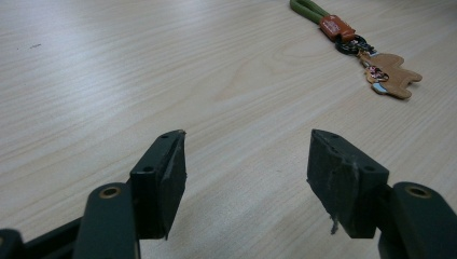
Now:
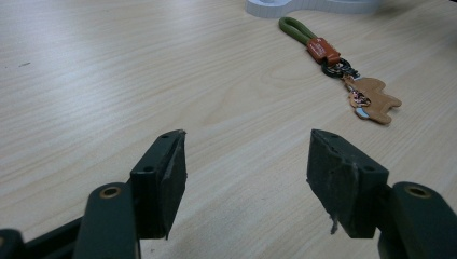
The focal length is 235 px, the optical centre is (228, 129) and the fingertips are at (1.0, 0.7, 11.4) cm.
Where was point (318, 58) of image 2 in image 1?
[332, 36]
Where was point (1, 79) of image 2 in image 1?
[13, 60]
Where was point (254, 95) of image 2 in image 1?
[267, 72]
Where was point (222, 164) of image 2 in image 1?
[235, 138]
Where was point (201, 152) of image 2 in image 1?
[213, 126]
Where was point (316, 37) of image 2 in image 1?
[329, 14]
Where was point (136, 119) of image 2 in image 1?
[146, 95]
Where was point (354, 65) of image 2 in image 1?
[370, 41]
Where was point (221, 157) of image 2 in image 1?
[234, 131]
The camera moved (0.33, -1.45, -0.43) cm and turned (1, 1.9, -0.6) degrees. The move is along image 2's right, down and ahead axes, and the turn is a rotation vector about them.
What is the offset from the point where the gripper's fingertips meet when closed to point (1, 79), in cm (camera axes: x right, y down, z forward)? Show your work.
In image 1: (13, 60)
Lens distortion: small
Without the rotation = (13, 60) rotated by (-1, -1.9, 0.6) degrees = (0, 60)
Shift in y = 60 - 79 = -19 px
Pixels from centre = 60 - 129 = -69 px
Depth = (focal length * move down - pixels from centre * move ahead) / shift = (235 * (-1.45) - (-69) * (-0.43)) / (-19) = (-340.75 - 29.67) / (-19) = -370.42 / (-19) = 19.5 cm
Right of the camera: about -19.0 cm
Down from the camera: about -4.2 cm
Offset = (right, down, depth) - fingertips = (-19.0, -4.2, 19.5) - (1.0, 0.7, 11.4) = (-20.0, -4.9, 8.1) cm
Is that point where the fingertips would close? no
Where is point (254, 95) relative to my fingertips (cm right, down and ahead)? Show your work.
In image 1: (267, 72)
Lens distortion: small
Without the rotation = (267, 72) rotated by (-1, -1.9, 0.6) degrees = (259, 77)
Shift in y = 77 - 95 = -18 px
Pixels from centre = 77 - 129 = -52 px
Depth = (focal length * move down - pixels from centre * move ahead) / shift = (235 * (-1.45) - (-52) * (-0.43)) / (-18) = (-340.75 - 22.36) / (-18) = -363.11 / (-18) = 20.2 cm
Right of the camera = (x - centre x) * depth / focal length = (254 - 228) * 20.2 / 235 = 2.2 cm
Down from the camera = (y - centre y) * depth / focal length = (95 - 129) * 20.2 / 235 = -2.9 cm
Offset = (right, down, depth) - fingertips = (2.2, -2.9, 20.2) - (1.0, 0.7, 11.4) = (1.2, -3.6, 8.8) cm
Is that point where the fingertips would close? no
